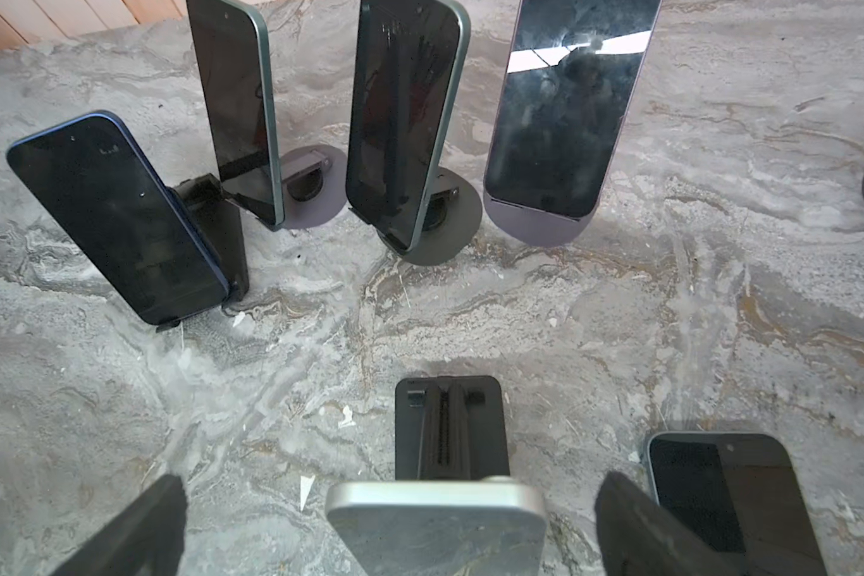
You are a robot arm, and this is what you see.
### The dark phone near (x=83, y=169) doesn't move. Which way, right or left, does the stand near (x=454, y=205) need to travel in the image to reach it?
Left.

### what vertical direction in the picture gets the gripper closer to the dark phone, down or up?
Up.

### Would the fingertips move past the stand near (x=454, y=205) with the gripper advancing 0.12 m?
No.

